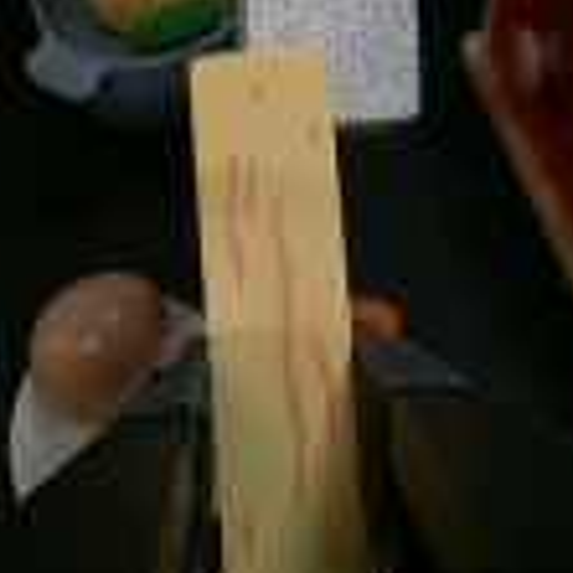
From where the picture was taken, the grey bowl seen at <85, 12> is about 44.8 cm away.
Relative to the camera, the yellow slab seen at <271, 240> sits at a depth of 13.0 cm.
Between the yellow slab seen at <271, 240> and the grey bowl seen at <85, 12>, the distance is 35.4 cm.
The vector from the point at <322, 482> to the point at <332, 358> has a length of 1.5 cm.
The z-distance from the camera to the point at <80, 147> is 43.6 cm.
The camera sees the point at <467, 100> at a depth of 45.7 cm.
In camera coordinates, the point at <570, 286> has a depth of 38.9 cm.
